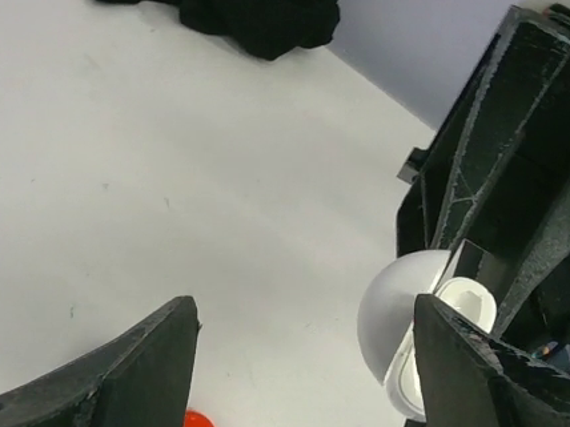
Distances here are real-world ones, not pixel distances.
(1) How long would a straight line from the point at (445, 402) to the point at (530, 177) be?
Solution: Roughly 12.6 cm.
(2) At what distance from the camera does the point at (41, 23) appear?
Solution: Roughly 55.2 cm.
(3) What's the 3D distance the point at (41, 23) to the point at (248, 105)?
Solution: Roughly 22.8 cm.
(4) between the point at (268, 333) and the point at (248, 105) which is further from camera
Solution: The point at (248, 105).
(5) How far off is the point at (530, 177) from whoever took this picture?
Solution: Roughly 20.2 cm.
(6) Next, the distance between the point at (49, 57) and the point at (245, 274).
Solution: Roughly 29.4 cm.
